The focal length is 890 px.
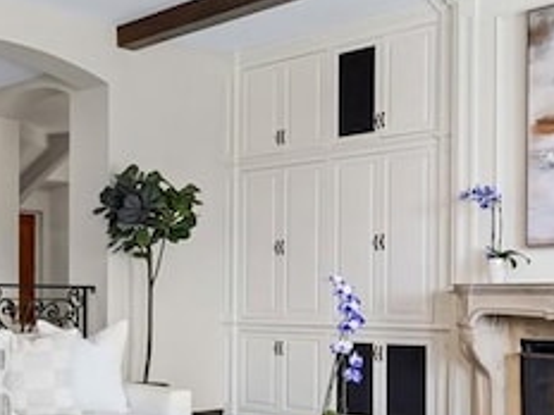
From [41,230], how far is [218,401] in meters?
5.08

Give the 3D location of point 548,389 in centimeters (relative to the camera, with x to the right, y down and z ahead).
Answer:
(152, 106, 545)

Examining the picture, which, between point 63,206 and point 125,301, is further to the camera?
point 63,206

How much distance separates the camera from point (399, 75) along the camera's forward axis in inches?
243

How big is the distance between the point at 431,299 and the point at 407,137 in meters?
1.06

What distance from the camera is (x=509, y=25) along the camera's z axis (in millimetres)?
5718

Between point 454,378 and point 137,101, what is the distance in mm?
2873

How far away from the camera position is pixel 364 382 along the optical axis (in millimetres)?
6176

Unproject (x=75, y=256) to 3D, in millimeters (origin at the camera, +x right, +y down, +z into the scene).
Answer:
(-1495, 357, 6510)

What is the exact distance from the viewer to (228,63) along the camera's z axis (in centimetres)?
710

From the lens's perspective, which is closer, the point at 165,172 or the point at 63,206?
the point at 165,172

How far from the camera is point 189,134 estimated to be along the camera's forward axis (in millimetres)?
6820

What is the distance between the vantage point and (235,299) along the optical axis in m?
6.87

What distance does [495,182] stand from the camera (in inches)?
224

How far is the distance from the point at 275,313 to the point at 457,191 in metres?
1.59

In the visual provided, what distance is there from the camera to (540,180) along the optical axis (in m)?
5.47

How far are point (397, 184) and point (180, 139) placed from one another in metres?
1.67

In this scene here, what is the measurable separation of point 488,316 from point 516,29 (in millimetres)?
1673

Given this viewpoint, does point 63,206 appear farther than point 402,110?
Yes

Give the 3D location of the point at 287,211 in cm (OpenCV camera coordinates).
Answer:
(6, 3, 661)

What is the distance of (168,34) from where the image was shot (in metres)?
6.13
